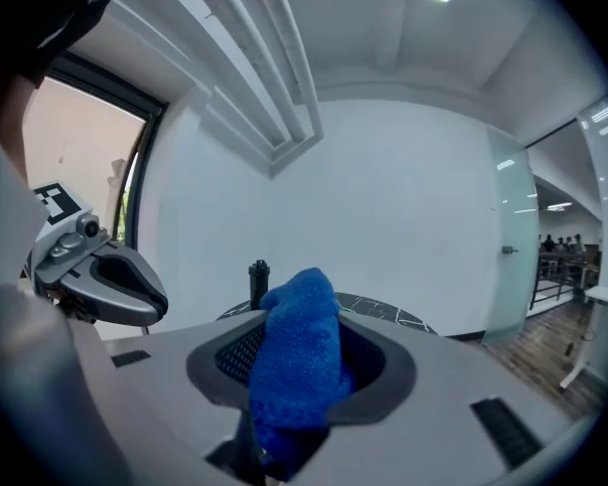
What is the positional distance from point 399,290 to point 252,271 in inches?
47.01

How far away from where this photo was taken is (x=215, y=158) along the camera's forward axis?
2.623 feet

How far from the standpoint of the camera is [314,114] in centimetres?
99.0

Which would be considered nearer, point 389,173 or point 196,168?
point 196,168

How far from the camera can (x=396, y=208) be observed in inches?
44.76

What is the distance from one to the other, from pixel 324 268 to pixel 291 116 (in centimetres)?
132.1

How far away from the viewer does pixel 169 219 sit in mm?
506

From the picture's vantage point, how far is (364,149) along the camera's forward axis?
1187mm

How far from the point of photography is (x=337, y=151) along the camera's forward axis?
1.252 metres

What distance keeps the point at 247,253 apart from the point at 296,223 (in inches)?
19.54

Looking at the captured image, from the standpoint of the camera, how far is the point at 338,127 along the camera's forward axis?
1.246m

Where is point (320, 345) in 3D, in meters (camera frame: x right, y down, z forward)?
(0.009, 0.054, 0.071)

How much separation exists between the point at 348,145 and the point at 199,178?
125.1cm

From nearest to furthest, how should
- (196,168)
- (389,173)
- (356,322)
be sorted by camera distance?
(356,322) < (196,168) < (389,173)

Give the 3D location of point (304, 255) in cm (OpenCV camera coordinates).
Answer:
(0.5, 10.7, 132.7)

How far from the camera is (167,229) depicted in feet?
1.654

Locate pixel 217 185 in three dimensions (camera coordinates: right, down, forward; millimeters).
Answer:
(-550, -365, 854)

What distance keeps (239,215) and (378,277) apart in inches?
47.94

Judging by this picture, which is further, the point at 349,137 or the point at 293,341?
the point at 349,137

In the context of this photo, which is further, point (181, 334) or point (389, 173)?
point (389, 173)

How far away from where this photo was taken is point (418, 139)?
1054 millimetres

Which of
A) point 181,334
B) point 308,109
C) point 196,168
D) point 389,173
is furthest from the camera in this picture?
point 389,173

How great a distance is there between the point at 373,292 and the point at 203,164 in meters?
1.531
